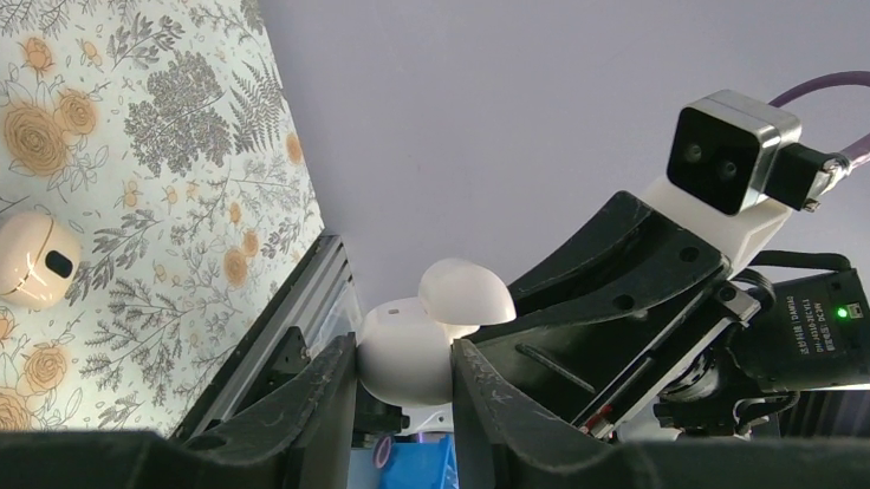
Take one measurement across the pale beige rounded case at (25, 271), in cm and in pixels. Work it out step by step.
Physical size ~ 5.2 cm
Endpoints: (8, 301), (56, 221)
Size in the image = sqrt((56 - 8)**2 + (301 - 221)**2) = 93 px
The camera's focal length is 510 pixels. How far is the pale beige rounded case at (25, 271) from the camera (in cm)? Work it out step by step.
Depth = focal length * physical size / size in the image = 510 * 5.2 / 93 = 28.5 cm
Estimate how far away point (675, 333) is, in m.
0.22
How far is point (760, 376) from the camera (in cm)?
26.0
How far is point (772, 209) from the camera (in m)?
0.22
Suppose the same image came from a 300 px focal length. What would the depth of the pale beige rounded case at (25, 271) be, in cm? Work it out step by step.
Depth = focal length * physical size / size in the image = 300 * 5.2 / 93 = 16.8 cm
